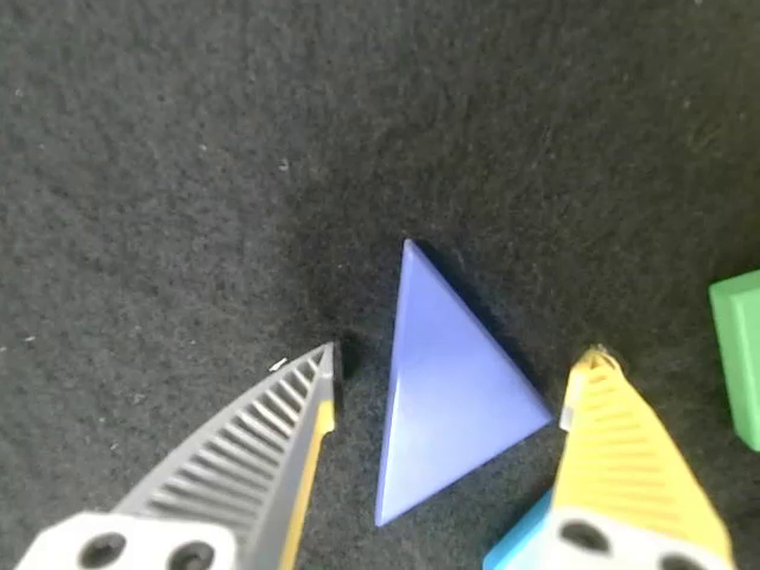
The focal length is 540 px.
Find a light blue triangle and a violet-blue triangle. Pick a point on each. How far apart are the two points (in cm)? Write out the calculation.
Light blue triangle: pixel (523, 548), depth ≈ 12.3 cm
Violet-blue triangle: pixel (445, 385), depth ≈ 11.5 cm
Difference across the image ≈ 4.3 cm
Depth difference = 12.3 - 11.5 = 0.8 cm
Distance = √(difference across the image² + depth difference²) = √(4.3² + 0.8²) = 4.4 cm
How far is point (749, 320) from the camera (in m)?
0.102
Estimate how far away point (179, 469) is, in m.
0.086
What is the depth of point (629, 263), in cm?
10.9
